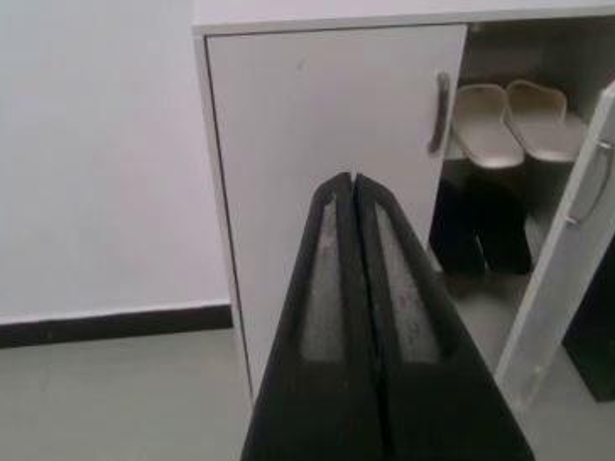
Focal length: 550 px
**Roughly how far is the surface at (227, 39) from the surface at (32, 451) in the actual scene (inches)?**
Around 35.0in.

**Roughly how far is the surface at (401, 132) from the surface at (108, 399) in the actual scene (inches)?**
Around 32.2in.

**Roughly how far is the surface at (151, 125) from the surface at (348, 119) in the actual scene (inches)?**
Around 16.4in.

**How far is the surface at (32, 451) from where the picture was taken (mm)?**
Somewhere near 1018mm.

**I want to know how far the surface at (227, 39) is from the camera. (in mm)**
It's roughly 493mm from the lens.

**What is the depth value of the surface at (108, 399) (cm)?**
108.7cm or so.

